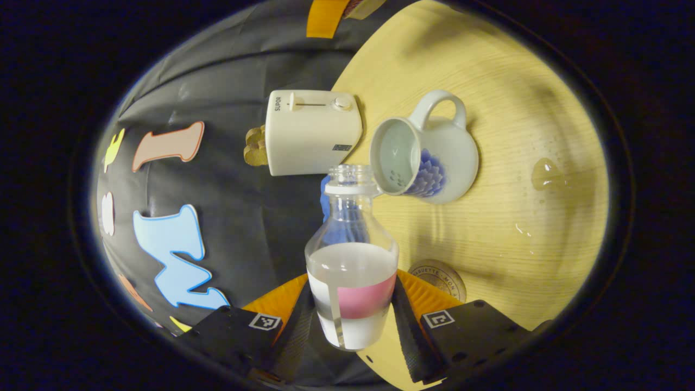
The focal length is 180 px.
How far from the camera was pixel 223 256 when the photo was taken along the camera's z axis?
330 millimetres

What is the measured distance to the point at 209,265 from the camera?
1.013 ft

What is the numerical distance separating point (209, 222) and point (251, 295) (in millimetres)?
243

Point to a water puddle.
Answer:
(545, 174)

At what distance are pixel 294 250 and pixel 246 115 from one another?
40.3 centimetres

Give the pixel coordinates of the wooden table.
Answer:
(521, 108)

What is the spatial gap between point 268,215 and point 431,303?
398 mm

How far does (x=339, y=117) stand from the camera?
0.254m

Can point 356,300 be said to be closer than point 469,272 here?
Yes

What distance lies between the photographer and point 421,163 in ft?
0.323

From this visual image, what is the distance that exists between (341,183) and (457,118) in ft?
0.354

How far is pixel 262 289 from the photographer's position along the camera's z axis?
1.184 feet

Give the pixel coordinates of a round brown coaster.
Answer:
(437, 276)

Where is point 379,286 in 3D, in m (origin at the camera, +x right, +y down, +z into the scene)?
(0.019, 0.058, 0.088)

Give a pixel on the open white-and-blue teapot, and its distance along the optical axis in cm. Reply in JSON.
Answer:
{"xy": [429, 157], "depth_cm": 9.9}

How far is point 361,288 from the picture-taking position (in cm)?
8.5

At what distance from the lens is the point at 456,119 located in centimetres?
10.2

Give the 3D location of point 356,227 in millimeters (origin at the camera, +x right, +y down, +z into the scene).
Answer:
(5, 18, 97)

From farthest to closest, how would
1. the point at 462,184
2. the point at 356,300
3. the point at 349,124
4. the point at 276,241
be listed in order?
1. the point at 276,241
2. the point at 349,124
3. the point at 462,184
4. the point at 356,300

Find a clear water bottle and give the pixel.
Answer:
[352,266]

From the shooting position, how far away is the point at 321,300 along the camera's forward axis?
0.093 m

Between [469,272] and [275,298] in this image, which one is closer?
[275,298]
